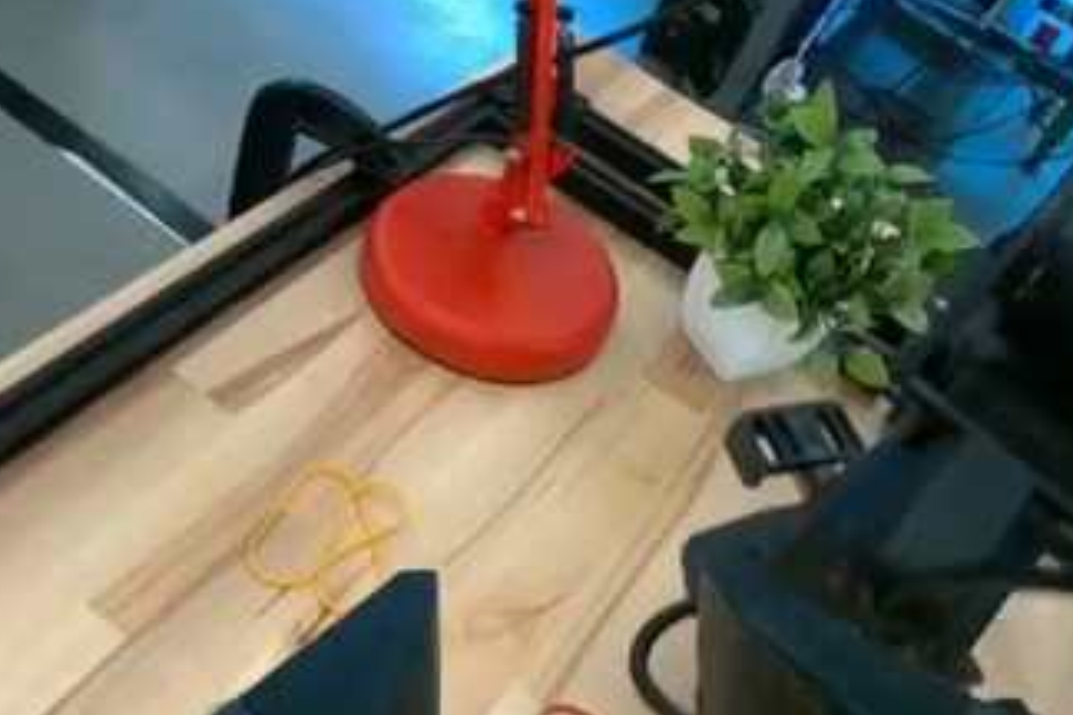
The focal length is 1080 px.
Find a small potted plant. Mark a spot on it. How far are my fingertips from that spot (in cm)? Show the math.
Where the fingertips would meet: at (583, 618), depth ≈ 11.0 cm
Small potted plant: at (826, 236), depth ≈ 55.0 cm
Ahead = object depth − fingertip depth = 55.0 − 11.0 = 44.0 cm
Right of the fingertips ≈ 16.6 cm
Down from the fingertips ≈ -11.9 cm
Straight-line distance = √(ahead² + right² + down²) = √(44.0² + 16.6² + (-11.9)²) = 48.5 cm
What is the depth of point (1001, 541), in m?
0.281
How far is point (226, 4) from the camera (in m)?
2.322
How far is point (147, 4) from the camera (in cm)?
223.4
